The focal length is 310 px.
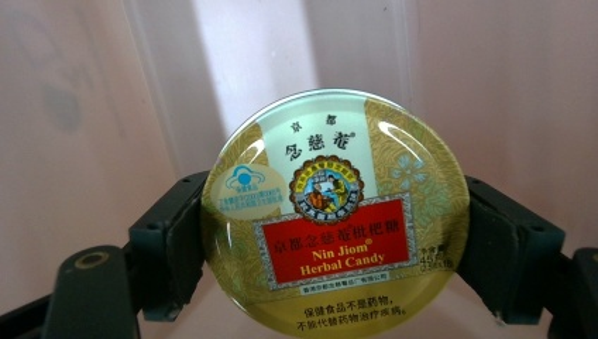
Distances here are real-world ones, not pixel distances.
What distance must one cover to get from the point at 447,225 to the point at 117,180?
0.18 meters

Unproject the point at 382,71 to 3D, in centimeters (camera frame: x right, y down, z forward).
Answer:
(4.6, -5.3, 16.5)

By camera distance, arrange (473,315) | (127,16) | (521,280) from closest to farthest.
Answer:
(521,280) → (127,16) → (473,315)

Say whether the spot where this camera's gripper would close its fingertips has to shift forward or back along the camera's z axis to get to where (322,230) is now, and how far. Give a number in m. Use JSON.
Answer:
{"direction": "back", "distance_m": 0.042}

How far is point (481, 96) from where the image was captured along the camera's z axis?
170mm

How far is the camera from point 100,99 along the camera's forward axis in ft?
0.56

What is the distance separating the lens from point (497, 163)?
0.599 feet

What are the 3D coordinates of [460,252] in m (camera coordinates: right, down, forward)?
(0.039, 0.020, 0.074)

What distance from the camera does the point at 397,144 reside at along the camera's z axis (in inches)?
2.61

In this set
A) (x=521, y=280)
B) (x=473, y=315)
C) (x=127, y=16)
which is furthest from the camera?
(x=473, y=315)

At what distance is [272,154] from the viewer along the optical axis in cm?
6.6

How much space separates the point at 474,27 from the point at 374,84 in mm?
58

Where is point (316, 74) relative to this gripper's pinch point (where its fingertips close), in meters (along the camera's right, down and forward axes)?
(0.001, -0.058, 0.054)

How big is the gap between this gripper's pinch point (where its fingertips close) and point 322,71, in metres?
0.08

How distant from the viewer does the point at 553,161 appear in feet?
0.60

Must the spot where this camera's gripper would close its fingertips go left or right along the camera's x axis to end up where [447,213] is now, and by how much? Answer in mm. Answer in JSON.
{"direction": "right", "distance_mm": 26}

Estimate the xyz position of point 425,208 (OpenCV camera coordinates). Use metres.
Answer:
(0.029, 0.009, 0.070)

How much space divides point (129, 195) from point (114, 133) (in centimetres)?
3.7

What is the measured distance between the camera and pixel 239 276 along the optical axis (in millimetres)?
73

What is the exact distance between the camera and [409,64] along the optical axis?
163 millimetres

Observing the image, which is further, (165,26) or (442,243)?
(165,26)

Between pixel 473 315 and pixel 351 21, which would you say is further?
pixel 473 315

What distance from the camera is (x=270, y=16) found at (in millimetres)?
159

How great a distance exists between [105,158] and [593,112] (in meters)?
0.28

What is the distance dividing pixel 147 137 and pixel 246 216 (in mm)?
131

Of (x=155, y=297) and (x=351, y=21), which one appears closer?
(x=155, y=297)

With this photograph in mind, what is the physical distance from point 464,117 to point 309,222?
0.14 metres
